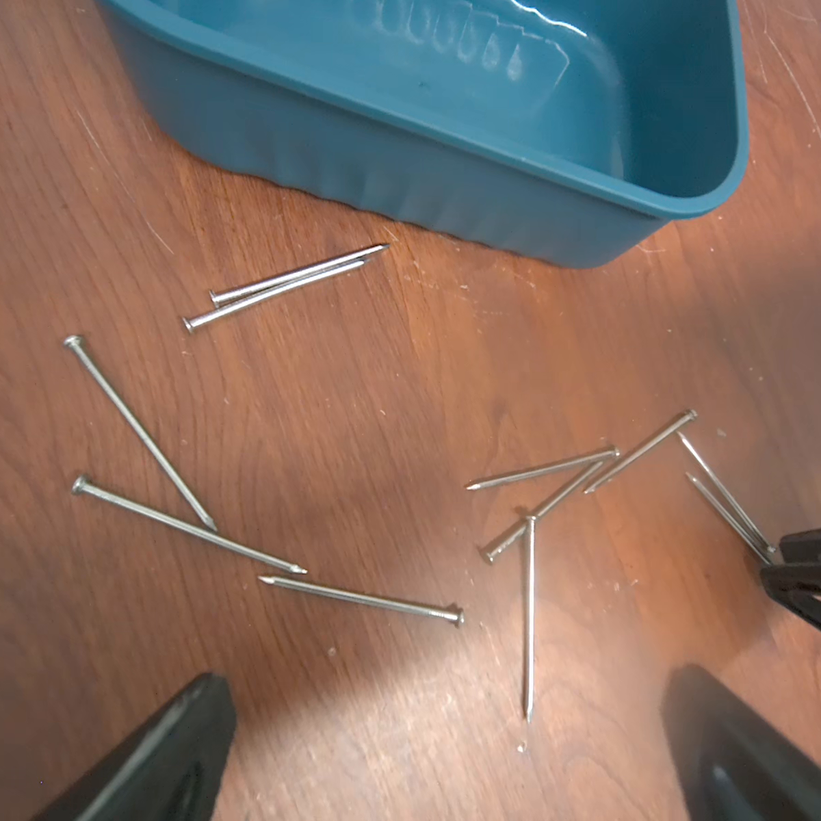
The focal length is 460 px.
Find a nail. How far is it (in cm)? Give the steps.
Position in the image: (74, 340)
Endpoints: (69, 336), (215, 524)
Size in pixels = sqrt((215 - 69)^2 + (524 - 336)^2) = 238 px
True size ≈ 7.5 cm
Depth = focal length * true size / size in pixels = 460 * 7.5 / 238 = 14.5 cm
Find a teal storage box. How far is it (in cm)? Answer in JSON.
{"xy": [529, 129], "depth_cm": 23.5}
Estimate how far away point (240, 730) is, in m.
0.15
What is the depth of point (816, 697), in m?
0.23
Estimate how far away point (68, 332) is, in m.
0.15
